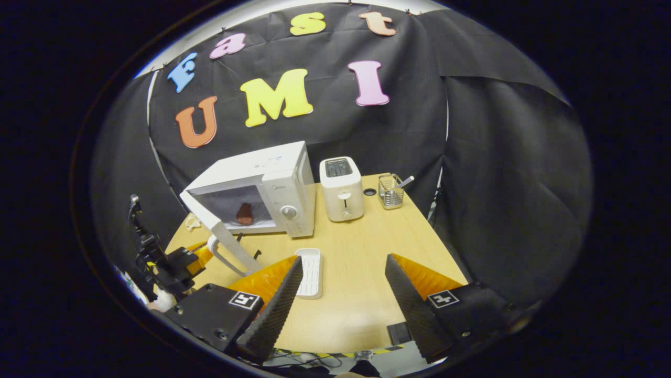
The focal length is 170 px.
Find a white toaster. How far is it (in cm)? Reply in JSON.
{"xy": [338, 171], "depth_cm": 57.2}
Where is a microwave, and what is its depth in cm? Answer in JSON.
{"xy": [257, 184], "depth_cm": 42.1}
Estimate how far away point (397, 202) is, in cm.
58.7
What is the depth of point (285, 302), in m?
0.086
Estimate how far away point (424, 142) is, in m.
0.819
